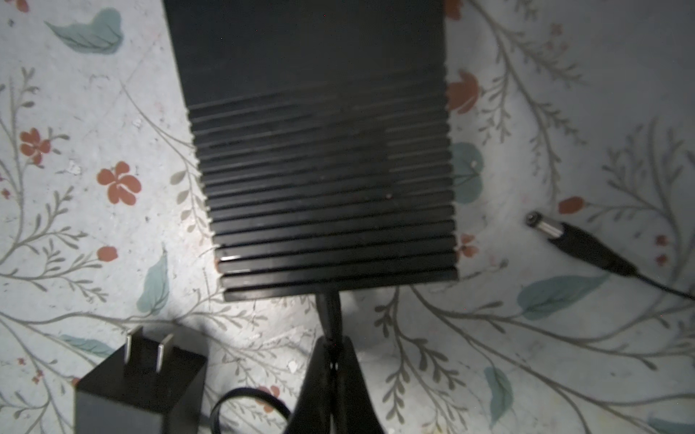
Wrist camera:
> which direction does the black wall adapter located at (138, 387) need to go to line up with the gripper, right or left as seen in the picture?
right
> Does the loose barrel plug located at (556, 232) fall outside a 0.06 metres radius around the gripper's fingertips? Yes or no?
Yes.
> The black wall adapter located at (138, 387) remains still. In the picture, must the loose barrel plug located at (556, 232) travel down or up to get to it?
down
